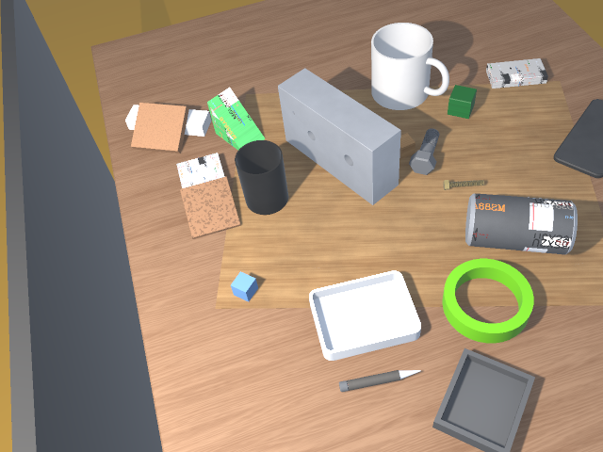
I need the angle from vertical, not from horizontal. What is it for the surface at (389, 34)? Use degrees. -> 0
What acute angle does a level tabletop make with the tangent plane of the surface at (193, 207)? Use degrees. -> 14
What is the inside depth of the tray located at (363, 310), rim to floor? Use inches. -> 0.6
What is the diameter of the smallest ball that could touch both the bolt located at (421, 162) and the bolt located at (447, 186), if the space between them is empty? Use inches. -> 0.8
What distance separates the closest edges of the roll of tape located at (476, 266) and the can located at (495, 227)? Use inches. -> 0.7
